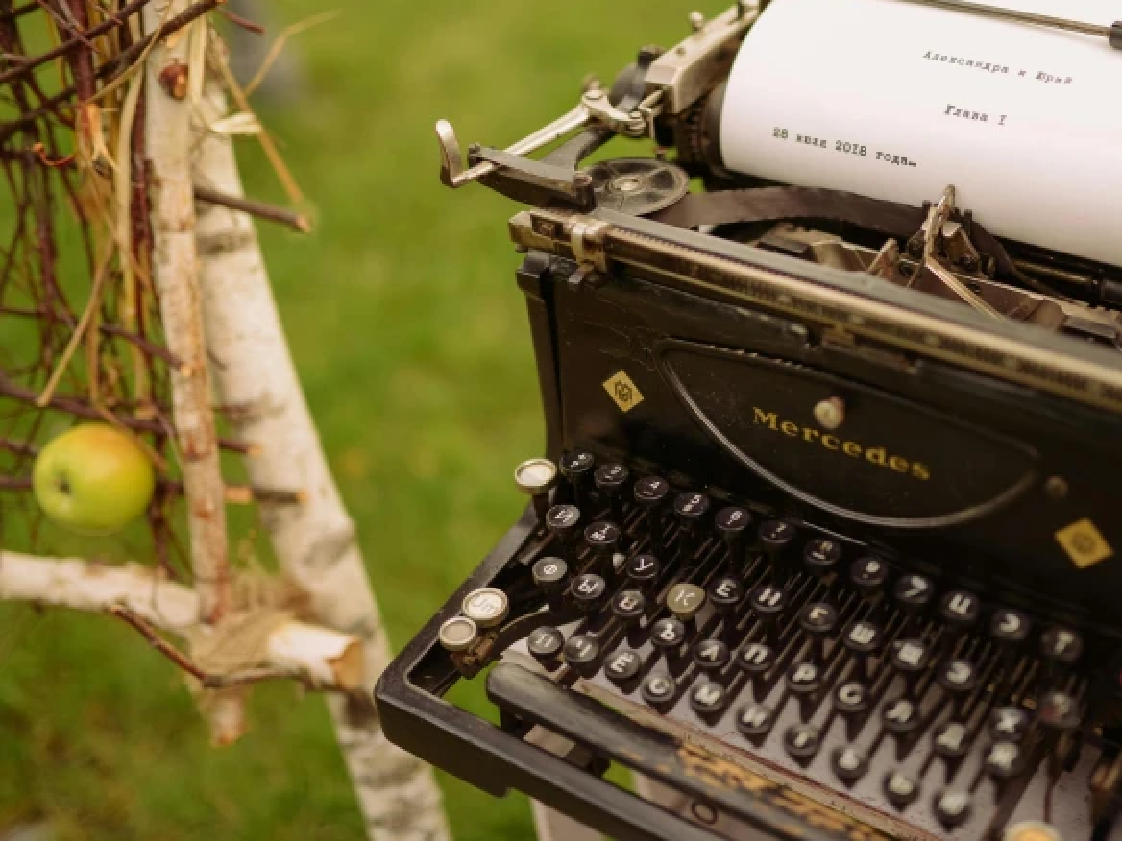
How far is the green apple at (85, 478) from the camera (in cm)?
110.4
